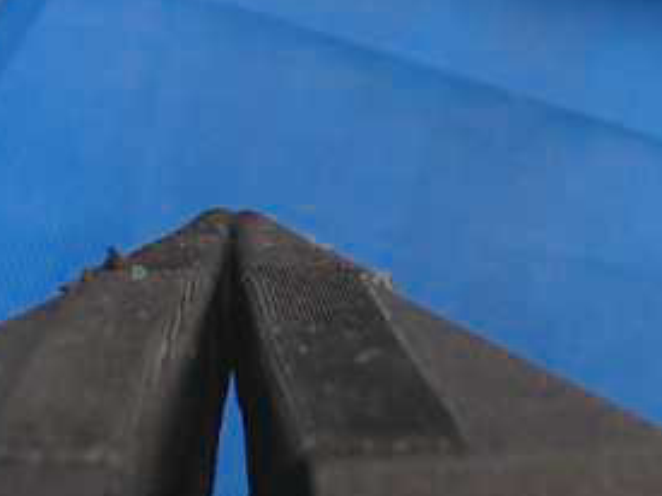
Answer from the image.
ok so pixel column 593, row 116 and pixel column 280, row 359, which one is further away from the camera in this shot Pixel column 593, row 116.
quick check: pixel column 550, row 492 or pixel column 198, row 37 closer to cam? Pixel column 550, row 492.
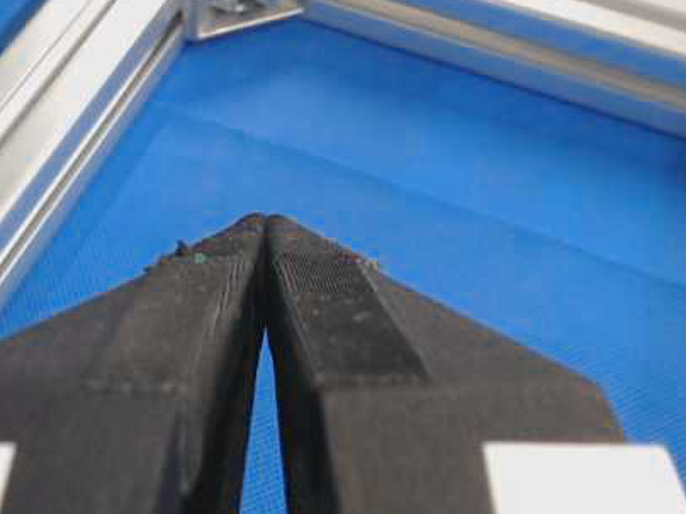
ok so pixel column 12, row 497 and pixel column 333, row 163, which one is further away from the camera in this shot Pixel column 333, row 163.
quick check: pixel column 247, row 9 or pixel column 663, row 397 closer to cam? Pixel column 663, row 397.
